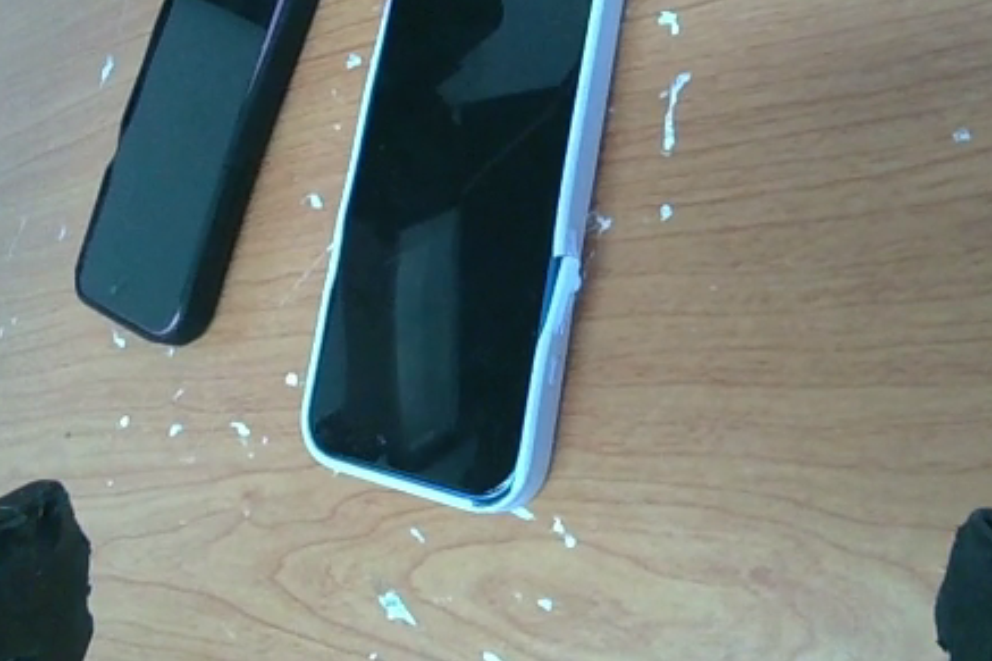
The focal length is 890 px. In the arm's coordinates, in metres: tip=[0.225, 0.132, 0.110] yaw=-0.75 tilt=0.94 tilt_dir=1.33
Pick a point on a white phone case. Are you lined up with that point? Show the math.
White phone case: at (579, 171)
Where the gripper would land if it went straight down: (812, 518)
Gap right in the picture ~ -0.044 m
Gap up in the picture ~ 0.079 m
Picture right, in the arm's axes = (cos(yaw), sin(yaw)) = (cos(-0.75), sin(-0.75)) = (0.732, -0.682)
Picture up, in the arm's axes = (-sin(yaw), cos(yaw)) = (0.682, 0.732)
Move = gap right * picture right + gap up * picture up = -0.044 * (0.732, -0.682) + 0.079 * (0.682, 0.732) = (0.022, 0.088) m
New position = tip + move = (0.225, 0.132) + (0.022, 0.088) = (0.247, 0.220) m
Length of the move = sqrt(0.022**2 + 0.088**2) = 0.091 m
Lined up (within 0.02 m)? 0.091 >= 0.02, so no
